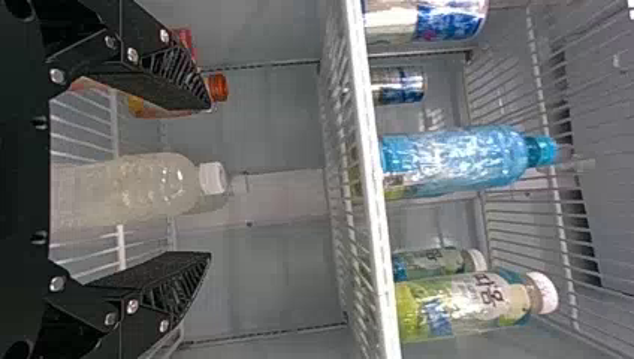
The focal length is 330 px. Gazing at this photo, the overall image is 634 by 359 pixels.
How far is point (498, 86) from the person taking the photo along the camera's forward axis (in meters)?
0.546

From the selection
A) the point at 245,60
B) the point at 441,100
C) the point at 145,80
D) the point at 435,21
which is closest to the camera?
the point at 145,80

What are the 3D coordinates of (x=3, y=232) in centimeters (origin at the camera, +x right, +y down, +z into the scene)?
(-6.9, 1.2, 7.0)

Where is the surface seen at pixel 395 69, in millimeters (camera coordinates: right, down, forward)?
(103, -153, 457)

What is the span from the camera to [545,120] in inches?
17.41

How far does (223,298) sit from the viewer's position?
0.580 m

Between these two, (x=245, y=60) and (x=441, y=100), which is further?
(x=441, y=100)

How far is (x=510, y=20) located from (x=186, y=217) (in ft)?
2.065

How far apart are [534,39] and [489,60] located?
0.457 ft

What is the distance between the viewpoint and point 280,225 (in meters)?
0.587

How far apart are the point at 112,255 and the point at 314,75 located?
0.425 metres

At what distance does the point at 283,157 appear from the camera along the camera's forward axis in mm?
595

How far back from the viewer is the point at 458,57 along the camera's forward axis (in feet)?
1.977

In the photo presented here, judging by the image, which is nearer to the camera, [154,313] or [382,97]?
[154,313]

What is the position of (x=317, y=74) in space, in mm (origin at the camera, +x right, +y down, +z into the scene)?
(-8, -190, 593)

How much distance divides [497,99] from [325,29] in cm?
32.5

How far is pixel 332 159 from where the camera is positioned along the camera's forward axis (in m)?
0.536

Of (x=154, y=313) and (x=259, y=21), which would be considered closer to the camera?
(x=154, y=313)

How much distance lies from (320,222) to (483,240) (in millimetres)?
311

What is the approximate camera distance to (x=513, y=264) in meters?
0.547

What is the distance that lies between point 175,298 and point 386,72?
1.323ft

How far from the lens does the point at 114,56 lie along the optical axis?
121mm

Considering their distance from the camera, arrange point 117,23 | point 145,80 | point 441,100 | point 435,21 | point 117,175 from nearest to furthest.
1. point 117,23
2. point 145,80
3. point 117,175
4. point 435,21
5. point 441,100
